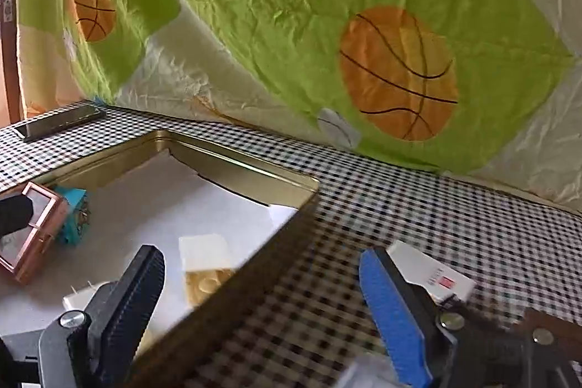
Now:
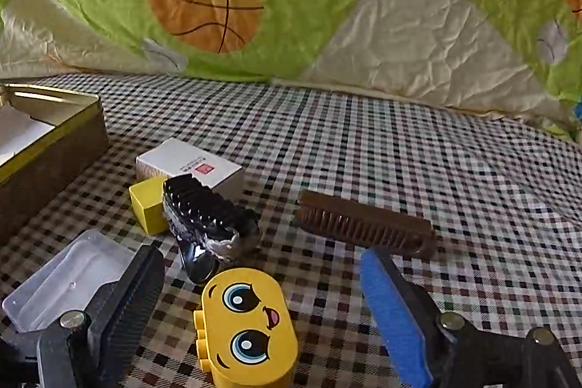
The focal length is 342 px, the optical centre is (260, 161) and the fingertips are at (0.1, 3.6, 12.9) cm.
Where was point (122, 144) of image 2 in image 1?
[325, 232]
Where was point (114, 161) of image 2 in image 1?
[324, 253]
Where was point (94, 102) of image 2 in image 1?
[316, 187]
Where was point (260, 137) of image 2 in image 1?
[456, 239]
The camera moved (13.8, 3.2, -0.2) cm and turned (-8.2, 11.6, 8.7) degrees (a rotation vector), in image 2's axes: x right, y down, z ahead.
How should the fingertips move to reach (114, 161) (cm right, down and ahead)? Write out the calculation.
Match in image 1: (324, 253)
Lens distortion: too large to triangulate
Depth: about 29.0 cm
Right of the camera: about -13.3 cm
Down from the camera: about 0.0 cm
From the fingertips = (right, down, depth) - fingertips = (-13.3, 0.0, 29.0) - (0.1, 3.6, 12.9) = (-13.4, -3.6, 16.1) cm
Would the fingertips close on that exact spot? no
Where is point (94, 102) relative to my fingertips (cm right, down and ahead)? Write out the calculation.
Match in image 1: (316, 187)
Lens distortion: too large to triangulate
Depth: about 27.4 cm
Right of the camera: about -14.7 cm
Down from the camera: about -5.2 cm
From the fingertips = (right, down, depth) - fingertips = (-14.7, -5.2, 27.4) - (0.1, 3.6, 12.9) = (-14.8, -8.8, 14.5) cm
Would the fingertips close on that exact spot? no
